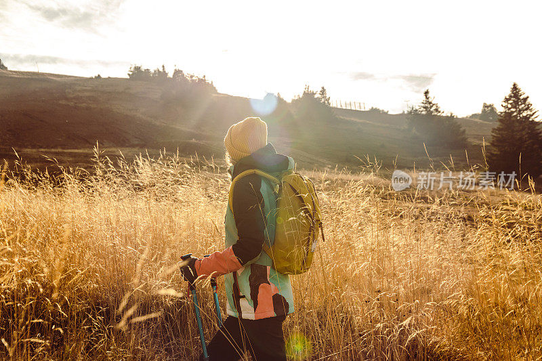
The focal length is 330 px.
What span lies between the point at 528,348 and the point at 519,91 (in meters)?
34.6

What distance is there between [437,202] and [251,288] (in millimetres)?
3358

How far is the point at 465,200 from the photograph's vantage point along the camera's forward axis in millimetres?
4512

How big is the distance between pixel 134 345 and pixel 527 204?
3770 mm

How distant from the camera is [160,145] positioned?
31047 millimetres

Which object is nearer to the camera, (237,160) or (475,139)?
(237,160)

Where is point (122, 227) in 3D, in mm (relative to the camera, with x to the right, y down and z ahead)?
(-1863, 597, 4109)

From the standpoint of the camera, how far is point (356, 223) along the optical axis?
11.5 ft

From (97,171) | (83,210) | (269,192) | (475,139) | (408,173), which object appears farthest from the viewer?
(475,139)

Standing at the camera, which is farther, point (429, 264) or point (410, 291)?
point (429, 264)

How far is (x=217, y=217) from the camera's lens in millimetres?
4871

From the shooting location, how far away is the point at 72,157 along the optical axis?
20.5 m

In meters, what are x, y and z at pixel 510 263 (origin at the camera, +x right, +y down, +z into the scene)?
(2.24, 0.77, 3.05)

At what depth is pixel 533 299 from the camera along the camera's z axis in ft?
8.38

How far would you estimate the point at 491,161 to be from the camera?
90.7ft

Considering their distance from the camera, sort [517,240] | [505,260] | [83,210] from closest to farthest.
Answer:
[505,260] → [517,240] → [83,210]

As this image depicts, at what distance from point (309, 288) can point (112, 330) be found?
171 cm

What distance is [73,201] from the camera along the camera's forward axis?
521cm

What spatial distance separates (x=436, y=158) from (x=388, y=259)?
46322mm

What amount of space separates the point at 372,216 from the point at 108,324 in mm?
2818

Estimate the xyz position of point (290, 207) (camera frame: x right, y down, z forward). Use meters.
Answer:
(0.11, 0.16, 1.93)

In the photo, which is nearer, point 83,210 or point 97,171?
point 83,210

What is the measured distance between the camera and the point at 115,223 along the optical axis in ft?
14.3
